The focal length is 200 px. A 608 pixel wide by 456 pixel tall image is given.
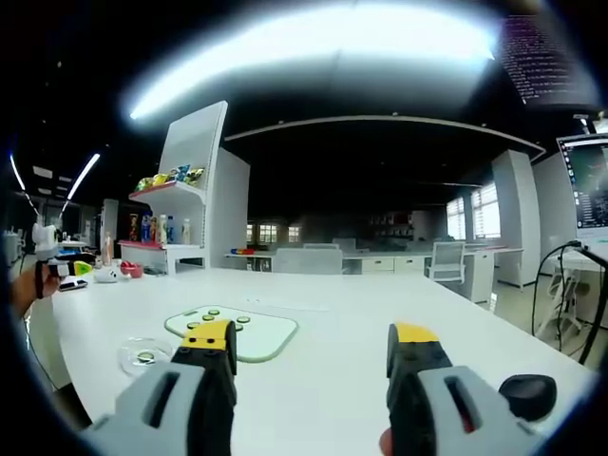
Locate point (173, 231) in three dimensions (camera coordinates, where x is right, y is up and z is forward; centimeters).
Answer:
(-102.2, -2.2, 119.5)

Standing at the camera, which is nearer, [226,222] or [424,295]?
[424,295]

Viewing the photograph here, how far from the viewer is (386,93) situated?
2.10 meters

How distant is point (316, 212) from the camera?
172.20 inches

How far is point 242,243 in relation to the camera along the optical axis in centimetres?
357.3

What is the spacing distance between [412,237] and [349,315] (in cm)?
414.2

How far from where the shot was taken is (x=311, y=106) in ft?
8.19

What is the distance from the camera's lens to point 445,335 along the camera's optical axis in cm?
29.8

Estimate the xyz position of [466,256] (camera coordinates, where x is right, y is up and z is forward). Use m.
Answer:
(2.131, -0.387, 2.200)

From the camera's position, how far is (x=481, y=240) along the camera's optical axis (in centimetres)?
343.2

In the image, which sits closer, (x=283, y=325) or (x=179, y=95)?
(x=283, y=325)

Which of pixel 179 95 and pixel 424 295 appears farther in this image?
pixel 179 95

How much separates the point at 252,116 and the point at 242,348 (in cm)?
315.2

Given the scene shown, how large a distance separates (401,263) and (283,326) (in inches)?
85.45

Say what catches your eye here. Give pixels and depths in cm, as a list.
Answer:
- pale green board (255, 334): 35.0 cm

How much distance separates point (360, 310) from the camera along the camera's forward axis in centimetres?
52.4

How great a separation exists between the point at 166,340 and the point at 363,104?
303.2cm

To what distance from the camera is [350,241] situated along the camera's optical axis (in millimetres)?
3507
